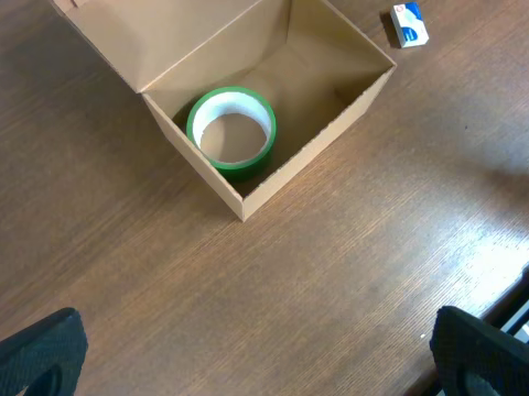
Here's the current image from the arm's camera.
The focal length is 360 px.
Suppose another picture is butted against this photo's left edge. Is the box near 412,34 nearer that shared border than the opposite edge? no
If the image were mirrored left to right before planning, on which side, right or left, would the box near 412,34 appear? left
